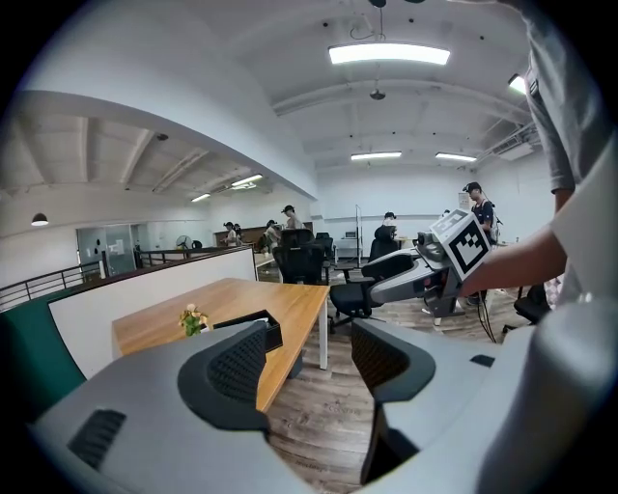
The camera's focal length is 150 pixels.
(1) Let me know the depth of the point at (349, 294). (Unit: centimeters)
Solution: About 142.4 centimeters
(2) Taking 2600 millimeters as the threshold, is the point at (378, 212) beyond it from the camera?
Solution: Yes
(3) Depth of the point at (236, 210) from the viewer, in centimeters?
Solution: About 588.5 centimeters
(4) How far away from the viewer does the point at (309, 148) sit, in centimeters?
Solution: About 369.4 centimeters
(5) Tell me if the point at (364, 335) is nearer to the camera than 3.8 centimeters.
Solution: No
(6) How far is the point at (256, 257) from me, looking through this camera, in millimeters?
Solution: About 2437 millimeters
